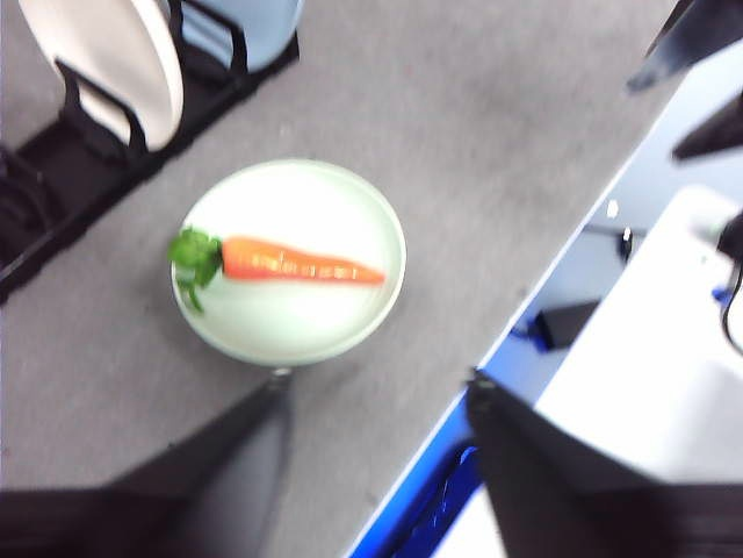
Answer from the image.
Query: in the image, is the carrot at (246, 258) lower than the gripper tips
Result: No.
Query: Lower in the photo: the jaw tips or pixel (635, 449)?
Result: Pixel (635, 449).
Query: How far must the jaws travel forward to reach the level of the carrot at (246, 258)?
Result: 31.9 centimetres.
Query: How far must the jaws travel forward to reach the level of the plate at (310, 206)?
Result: 38.2 centimetres.
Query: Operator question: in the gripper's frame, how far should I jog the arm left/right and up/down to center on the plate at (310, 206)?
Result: Left 6.7 centimetres and down 3.9 centimetres.
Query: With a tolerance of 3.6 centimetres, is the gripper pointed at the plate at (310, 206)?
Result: No.
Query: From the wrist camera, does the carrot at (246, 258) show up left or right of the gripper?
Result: Left.
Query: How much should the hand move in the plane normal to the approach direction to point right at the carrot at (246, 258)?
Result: Left 11.5 centimetres and down 7.1 centimetres.
